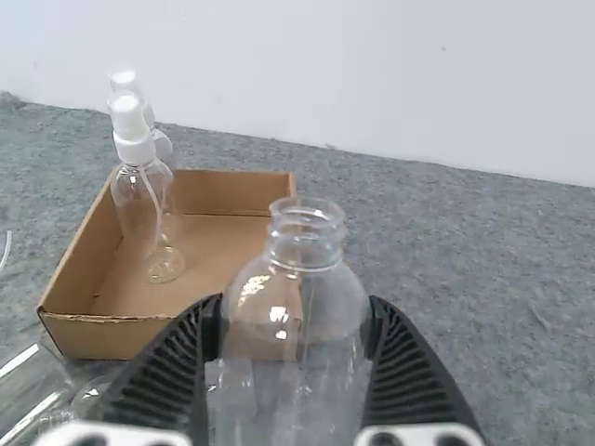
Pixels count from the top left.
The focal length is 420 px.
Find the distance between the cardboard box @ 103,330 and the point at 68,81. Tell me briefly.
About 0.397 metres.
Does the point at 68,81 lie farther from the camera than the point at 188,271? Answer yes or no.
Yes
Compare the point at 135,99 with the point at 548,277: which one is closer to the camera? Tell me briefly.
the point at 135,99
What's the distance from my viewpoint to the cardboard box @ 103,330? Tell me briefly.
About 0.252 metres.
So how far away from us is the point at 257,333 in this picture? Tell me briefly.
About 0.114 metres.
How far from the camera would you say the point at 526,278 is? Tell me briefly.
Around 0.371 metres.
